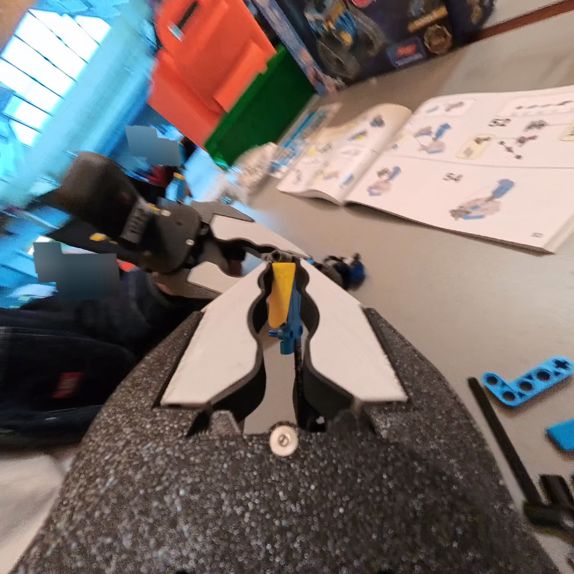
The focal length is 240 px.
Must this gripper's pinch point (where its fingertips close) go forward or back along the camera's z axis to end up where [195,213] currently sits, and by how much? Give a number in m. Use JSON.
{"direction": "forward", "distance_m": 0.079}

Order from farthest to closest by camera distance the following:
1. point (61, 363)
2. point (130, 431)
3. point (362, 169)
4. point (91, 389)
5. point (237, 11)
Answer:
point (237, 11)
point (91, 389)
point (61, 363)
point (362, 169)
point (130, 431)

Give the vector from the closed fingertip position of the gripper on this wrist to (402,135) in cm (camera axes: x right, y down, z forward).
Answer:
(11.8, -13.8, 9.1)

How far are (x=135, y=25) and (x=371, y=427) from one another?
7370mm

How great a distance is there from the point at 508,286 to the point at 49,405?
51.1 centimetres

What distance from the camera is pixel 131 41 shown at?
15.322 ft

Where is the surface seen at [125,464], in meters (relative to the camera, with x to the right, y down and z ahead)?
(-0.034, 0.038, 0.051)

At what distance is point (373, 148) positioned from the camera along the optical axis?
0.270 metres

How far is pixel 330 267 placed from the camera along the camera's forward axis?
0.659ft

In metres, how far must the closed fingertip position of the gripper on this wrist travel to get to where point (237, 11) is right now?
0.826

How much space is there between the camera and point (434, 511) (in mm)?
42

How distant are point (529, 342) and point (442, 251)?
7.5 centimetres

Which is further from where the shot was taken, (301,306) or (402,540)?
(301,306)

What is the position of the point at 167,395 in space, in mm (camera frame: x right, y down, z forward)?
(-32, 29, 64)

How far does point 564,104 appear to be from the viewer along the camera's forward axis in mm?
164

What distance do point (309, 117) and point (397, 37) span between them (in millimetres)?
217

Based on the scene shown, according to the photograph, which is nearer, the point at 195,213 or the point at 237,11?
the point at 195,213

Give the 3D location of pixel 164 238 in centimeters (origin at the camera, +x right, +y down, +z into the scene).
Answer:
(-11.7, -4.7, 23.0)

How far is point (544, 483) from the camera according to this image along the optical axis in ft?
0.305

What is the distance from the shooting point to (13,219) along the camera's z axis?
4803mm

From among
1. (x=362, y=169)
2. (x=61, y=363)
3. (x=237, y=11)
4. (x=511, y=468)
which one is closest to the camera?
(x=511, y=468)

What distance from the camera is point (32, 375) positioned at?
1.037 feet

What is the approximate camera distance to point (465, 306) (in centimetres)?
14.5

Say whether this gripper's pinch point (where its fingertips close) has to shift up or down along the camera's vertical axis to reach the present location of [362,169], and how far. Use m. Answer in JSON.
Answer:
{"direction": "up", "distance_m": 0.118}

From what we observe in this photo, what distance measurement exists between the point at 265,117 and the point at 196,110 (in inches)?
10.51

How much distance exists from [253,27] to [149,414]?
920 millimetres

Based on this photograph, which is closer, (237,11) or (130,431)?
(130,431)
